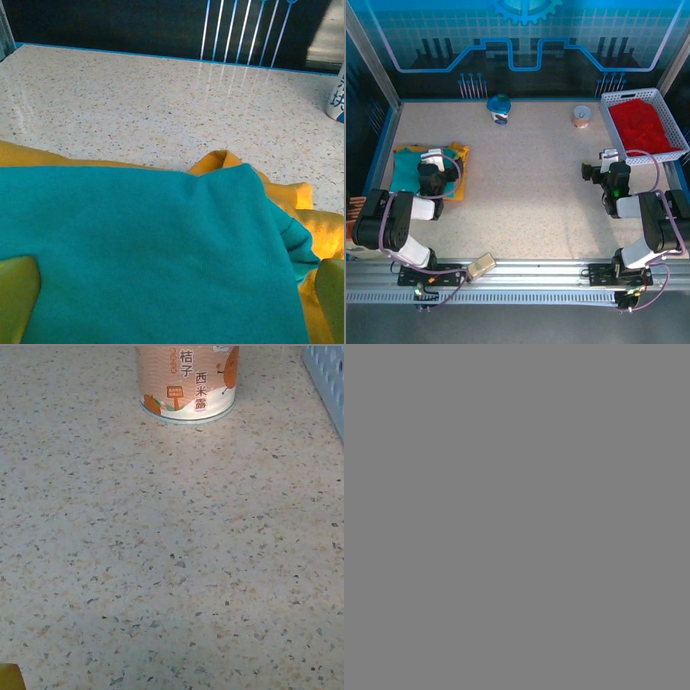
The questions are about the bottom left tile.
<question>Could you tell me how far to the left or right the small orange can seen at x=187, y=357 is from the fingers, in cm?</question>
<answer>left by 1.8</answer>
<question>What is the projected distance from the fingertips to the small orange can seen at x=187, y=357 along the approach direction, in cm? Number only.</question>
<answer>20.3</answer>
